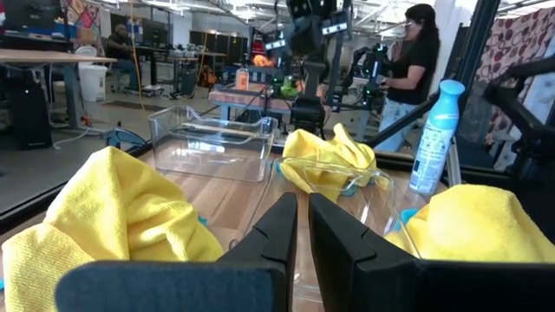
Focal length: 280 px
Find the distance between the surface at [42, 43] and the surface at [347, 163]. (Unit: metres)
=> roughly 4.23 meters
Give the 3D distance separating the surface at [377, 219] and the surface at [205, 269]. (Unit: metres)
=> roughly 0.50 meters
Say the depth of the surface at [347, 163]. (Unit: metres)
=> roughly 0.57 meters
